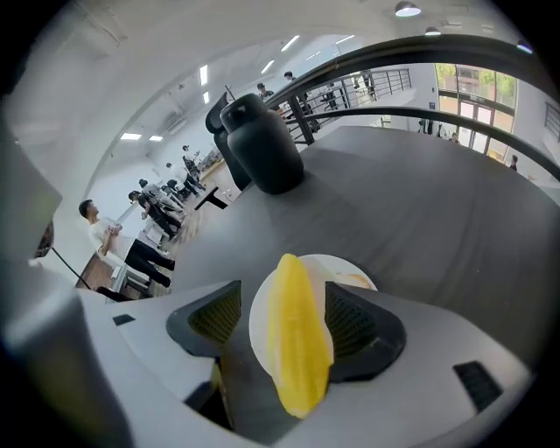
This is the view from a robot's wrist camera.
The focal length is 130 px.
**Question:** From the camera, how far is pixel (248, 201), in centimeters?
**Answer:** Seen from the camera, pixel (248, 201) lies at a depth of 35.4 cm.

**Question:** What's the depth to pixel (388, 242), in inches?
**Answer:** From the viewpoint of this photo, pixel (388, 242) is 5.3 in away.

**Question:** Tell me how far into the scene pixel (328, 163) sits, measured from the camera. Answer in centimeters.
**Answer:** The range from the camera to pixel (328, 163) is 29.6 cm.

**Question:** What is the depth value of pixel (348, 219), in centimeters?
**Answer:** Pixel (348, 219) sits 18.2 cm from the camera.

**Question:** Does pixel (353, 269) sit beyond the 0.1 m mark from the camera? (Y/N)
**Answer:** Y

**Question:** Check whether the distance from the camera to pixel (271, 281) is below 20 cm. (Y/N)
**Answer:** Y

